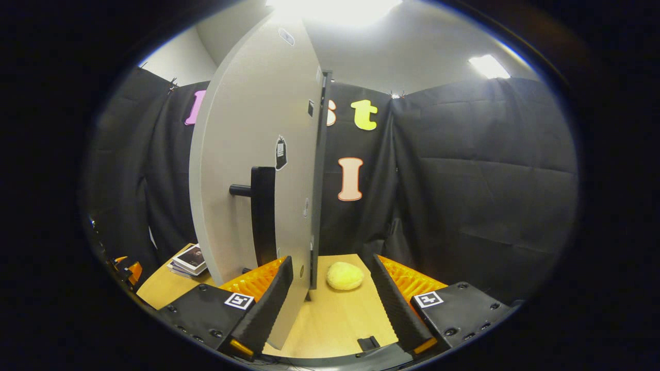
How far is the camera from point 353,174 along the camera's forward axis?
41.62 inches

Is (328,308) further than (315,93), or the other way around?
(328,308)

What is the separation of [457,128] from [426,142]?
0.23 m

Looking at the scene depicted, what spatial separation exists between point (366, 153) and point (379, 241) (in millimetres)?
700

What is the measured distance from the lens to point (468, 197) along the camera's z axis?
1.932ft

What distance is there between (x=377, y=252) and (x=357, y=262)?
264 mm

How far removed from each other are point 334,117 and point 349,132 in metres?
0.16

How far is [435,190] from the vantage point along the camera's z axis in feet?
2.53

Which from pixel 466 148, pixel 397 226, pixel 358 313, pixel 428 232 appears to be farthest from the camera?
pixel 397 226

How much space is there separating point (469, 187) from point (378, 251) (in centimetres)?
75.7

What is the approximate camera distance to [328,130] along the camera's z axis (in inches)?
39.72

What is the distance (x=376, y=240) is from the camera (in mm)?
1068

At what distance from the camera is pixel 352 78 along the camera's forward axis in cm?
105.9

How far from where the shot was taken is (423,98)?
855mm

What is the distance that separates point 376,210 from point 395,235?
236mm

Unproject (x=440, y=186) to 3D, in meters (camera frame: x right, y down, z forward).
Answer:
(0.584, -0.016, 0.744)

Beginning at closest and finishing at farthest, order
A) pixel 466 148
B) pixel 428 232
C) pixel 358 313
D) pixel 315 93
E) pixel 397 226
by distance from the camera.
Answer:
1. pixel 315 93
2. pixel 358 313
3. pixel 466 148
4. pixel 428 232
5. pixel 397 226

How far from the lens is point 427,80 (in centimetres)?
100.3

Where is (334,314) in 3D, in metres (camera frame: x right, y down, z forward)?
(0.011, 0.500, 0.424)

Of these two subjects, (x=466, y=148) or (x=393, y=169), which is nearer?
(x=466, y=148)

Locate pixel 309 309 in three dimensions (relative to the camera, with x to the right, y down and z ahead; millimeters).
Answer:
(-79, 495, 445)

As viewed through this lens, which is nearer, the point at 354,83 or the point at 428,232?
the point at 428,232

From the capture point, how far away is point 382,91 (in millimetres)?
1122
